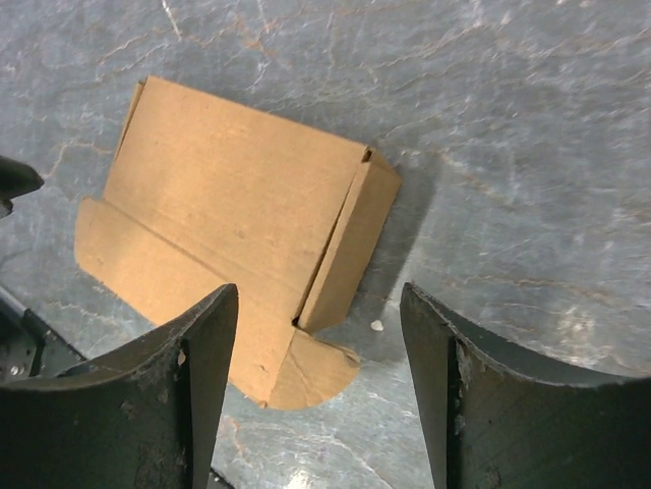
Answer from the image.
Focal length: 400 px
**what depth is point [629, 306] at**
178 mm

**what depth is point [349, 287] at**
220 mm

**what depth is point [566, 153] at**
193 mm

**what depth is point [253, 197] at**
208 mm

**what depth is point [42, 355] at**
386 mm

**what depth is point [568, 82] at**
194 mm

